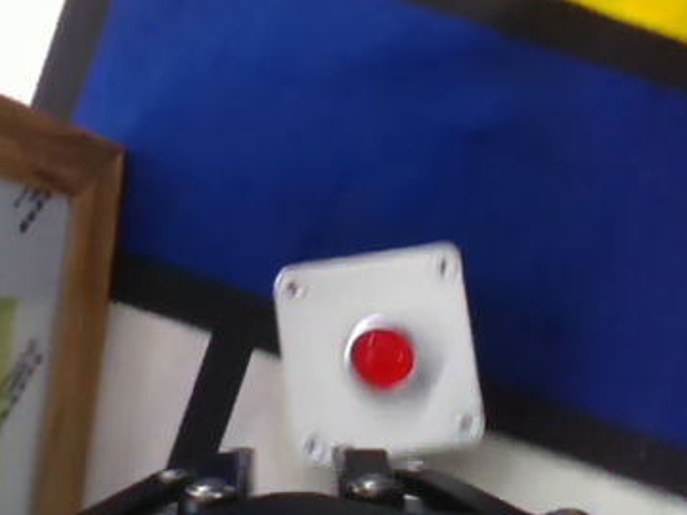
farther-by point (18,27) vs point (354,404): 3.1in
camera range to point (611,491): 16.8in
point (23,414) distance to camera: 14.4in
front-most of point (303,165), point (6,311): point (6,311)
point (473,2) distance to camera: 17.0in
